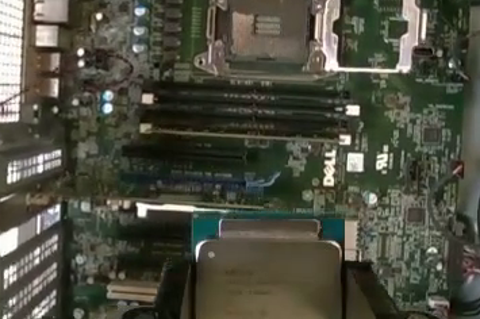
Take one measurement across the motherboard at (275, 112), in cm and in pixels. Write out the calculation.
Real size ~ 29.1 cm
Opposite edges: (61, 112), (461, 112)
Size in the image = 461 - 61 = 400 px
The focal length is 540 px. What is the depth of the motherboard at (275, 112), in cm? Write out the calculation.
Distance = focal length * real size / size in the image = 540 * 29.1 / 400 = 39.3 cm
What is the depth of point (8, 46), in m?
0.334
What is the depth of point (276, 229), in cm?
16.1
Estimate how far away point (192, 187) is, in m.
0.391
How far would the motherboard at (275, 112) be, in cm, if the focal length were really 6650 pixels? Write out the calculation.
Distance = focal length * real size / size in the image = 6650 * 29.1 / 400 = 483.8 cm
